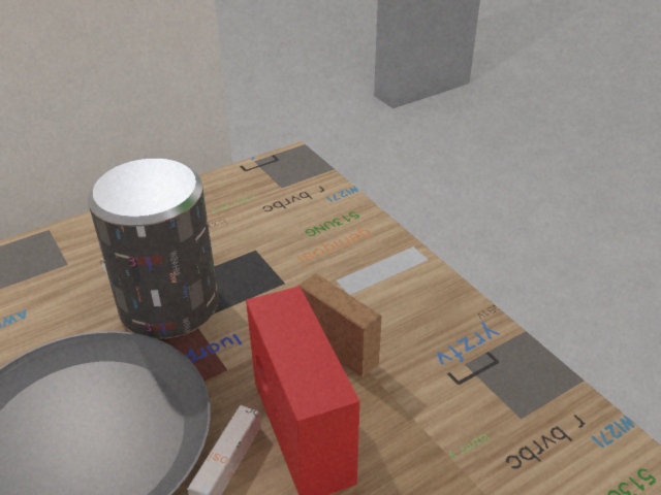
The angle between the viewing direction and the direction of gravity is 51°.
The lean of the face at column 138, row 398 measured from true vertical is 90°.
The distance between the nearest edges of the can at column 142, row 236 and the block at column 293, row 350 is 66 millimetres.
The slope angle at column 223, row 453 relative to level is 0°.
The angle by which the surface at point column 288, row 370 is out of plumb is 90°.
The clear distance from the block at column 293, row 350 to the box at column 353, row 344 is 22 millimetres.
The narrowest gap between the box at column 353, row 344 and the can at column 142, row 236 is 66 millimetres.
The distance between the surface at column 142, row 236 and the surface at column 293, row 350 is 127 millimetres.
